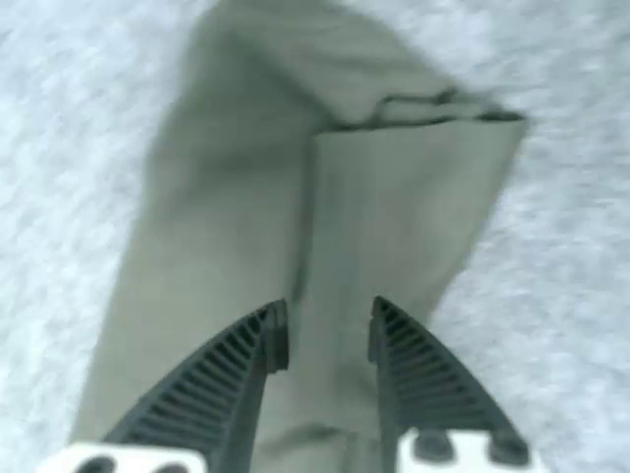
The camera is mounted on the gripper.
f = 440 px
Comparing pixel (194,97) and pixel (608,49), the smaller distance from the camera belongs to pixel (608,49).
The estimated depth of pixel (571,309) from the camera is eighteen centimetres.
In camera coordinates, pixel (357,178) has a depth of nineteen centimetres.
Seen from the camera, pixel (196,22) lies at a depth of twenty centimetres.
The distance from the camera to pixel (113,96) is twenty-one centimetres.
